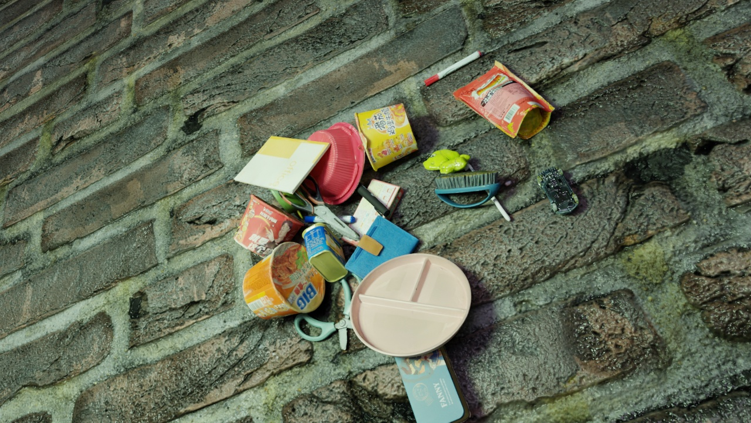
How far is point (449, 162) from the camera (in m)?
1.132
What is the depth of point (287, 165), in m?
1.192
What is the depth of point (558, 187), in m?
1.013
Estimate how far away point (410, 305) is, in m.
0.986
